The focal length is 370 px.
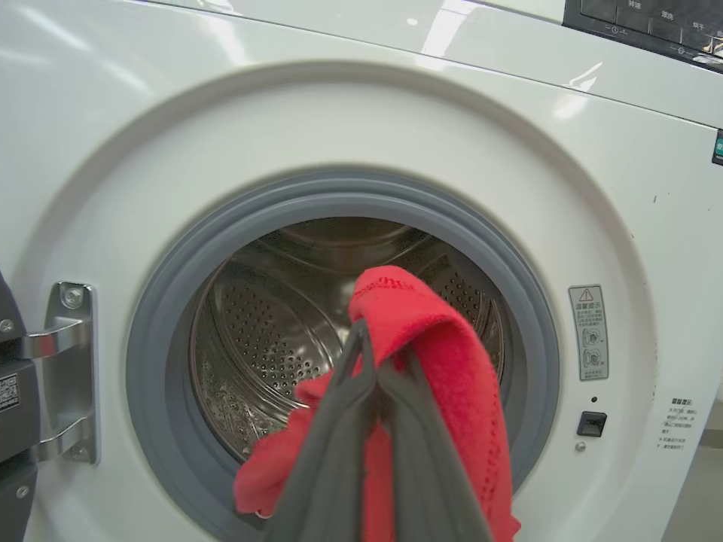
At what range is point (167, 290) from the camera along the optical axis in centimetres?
25.6

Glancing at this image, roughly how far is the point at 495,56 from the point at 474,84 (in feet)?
0.082

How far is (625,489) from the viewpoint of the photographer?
290 mm

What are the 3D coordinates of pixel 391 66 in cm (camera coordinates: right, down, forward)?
(1.8, -12.5, 22.2)

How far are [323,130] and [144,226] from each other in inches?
5.11

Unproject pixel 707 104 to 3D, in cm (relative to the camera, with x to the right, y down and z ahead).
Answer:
(24.7, -12.0, 23.6)

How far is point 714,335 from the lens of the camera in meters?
0.266

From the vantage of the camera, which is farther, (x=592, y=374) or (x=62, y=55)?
(x=592, y=374)

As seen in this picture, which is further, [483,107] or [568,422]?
[568,422]

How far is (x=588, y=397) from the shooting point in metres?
0.292

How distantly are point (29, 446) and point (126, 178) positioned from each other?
0.578 ft

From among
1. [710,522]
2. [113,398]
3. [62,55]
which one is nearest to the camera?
[62,55]

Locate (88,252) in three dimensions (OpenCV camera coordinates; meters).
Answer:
(-0.175, -0.012, 0.246)

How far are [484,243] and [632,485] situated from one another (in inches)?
9.57

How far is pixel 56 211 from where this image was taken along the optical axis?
229 mm

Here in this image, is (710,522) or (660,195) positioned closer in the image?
(660,195)

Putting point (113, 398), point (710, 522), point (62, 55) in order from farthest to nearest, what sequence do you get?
point (710, 522) > point (113, 398) > point (62, 55)

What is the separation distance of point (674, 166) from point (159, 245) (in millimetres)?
357

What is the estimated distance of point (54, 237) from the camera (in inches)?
9.37

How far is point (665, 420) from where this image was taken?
0.278 metres

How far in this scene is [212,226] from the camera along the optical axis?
9.73 inches

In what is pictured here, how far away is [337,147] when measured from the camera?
240 millimetres

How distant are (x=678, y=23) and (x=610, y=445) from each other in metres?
0.332
